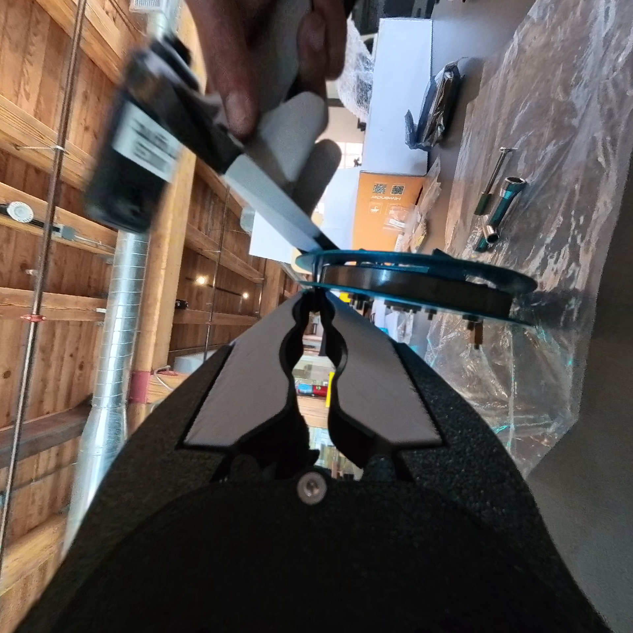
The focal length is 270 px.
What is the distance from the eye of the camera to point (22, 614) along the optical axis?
2463mm

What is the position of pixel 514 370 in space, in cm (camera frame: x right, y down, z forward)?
(10.1, 2.8, 13.5)

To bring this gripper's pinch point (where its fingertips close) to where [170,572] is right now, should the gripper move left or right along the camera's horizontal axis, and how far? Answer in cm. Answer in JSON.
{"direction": "left", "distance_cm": 2.3}

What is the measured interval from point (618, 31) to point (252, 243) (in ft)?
4.453

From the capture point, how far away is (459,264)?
0.299 feet

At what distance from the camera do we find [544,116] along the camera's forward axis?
0.136 meters

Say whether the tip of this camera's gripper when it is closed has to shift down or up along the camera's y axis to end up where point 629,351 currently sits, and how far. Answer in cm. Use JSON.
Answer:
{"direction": "down", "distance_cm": 2.5}

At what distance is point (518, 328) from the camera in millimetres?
136

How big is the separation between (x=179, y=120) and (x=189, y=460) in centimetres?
14.1

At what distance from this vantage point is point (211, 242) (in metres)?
4.488

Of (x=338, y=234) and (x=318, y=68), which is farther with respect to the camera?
(x=338, y=234)

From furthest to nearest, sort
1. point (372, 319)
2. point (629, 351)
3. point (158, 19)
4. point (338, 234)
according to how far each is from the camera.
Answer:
point (158, 19) → point (338, 234) → point (372, 319) → point (629, 351)

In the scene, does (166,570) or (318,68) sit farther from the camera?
(318,68)

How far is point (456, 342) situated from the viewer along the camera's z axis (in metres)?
0.206

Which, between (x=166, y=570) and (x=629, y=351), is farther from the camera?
(x=629, y=351)

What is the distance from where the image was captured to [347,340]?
96 millimetres

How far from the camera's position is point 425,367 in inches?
3.34

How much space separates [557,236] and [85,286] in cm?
359.6

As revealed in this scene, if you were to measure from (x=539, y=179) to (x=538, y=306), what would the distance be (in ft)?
0.216

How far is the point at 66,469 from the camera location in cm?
274.4

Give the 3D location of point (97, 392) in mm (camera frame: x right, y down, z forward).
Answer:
(-1997, 692, 2417)

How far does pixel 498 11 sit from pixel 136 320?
119.81 inches

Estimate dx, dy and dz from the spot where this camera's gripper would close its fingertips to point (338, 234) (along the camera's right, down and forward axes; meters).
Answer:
(0.081, -0.288, 0.833)

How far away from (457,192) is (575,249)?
156 mm

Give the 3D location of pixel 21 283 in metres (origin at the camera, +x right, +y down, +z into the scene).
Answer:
(-2.417, -0.272, 2.176)

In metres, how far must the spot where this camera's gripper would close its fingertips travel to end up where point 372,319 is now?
0.444

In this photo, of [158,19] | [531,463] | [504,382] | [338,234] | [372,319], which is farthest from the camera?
[158,19]
